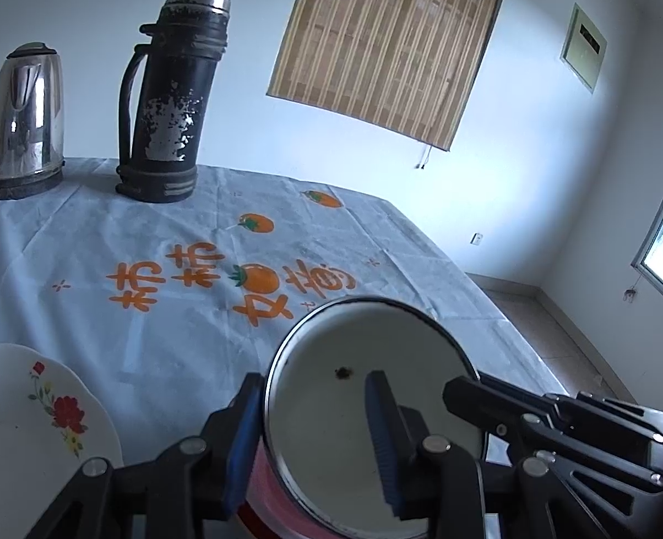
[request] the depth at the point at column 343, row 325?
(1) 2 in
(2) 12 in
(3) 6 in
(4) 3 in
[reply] (3)
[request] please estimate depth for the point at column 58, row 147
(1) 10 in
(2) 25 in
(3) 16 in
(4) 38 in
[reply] (3)
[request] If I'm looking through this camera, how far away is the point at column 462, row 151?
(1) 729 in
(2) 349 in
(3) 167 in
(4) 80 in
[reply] (4)
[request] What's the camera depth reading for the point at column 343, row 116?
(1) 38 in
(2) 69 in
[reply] (2)
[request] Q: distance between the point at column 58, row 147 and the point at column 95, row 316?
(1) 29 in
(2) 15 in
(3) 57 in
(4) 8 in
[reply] (2)
